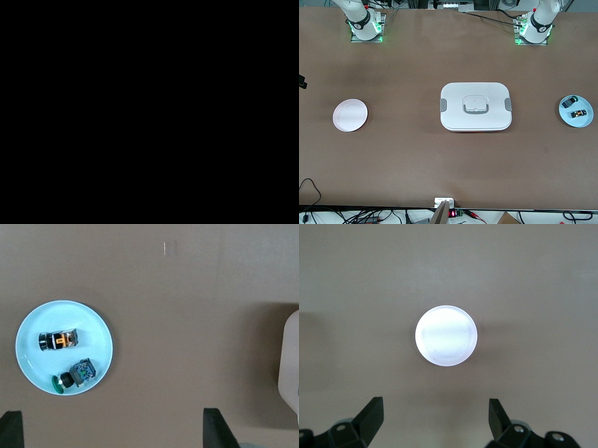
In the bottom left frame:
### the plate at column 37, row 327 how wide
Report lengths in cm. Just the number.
18.9

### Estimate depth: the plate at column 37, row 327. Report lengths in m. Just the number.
0.599

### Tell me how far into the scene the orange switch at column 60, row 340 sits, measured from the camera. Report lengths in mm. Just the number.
566

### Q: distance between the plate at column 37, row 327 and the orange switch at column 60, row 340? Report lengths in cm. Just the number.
6.6

